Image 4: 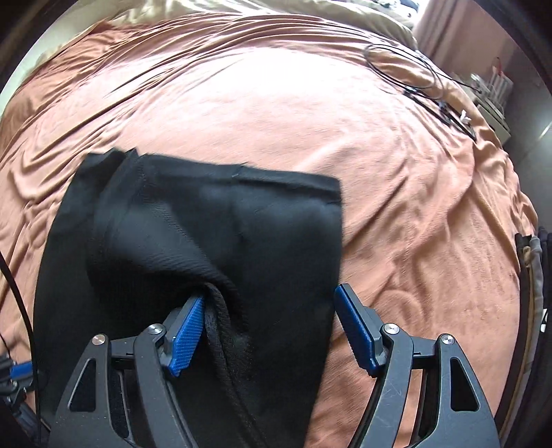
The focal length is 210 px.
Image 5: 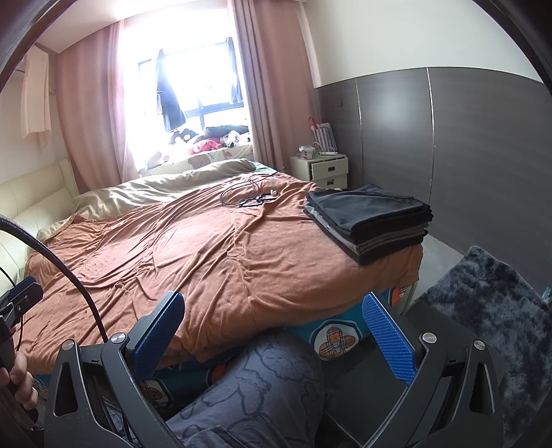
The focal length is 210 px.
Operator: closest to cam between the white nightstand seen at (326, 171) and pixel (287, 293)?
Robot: pixel (287, 293)
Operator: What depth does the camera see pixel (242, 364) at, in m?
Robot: 0.346 m
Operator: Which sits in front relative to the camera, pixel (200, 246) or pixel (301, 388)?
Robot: pixel (301, 388)
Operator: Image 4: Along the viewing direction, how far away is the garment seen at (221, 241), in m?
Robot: 0.125 m
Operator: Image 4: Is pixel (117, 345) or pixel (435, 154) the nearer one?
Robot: pixel (117, 345)
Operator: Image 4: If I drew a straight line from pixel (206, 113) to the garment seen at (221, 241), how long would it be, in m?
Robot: 0.161 m
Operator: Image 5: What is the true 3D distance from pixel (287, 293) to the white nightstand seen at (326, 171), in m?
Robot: 1.895 m
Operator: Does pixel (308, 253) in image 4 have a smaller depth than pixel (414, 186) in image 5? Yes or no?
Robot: yes
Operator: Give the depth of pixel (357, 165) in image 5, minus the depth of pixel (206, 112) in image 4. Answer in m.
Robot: 1.779 m
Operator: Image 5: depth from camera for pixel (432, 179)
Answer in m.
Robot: 1.283 m
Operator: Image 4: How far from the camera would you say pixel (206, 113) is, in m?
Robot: 0.200 m
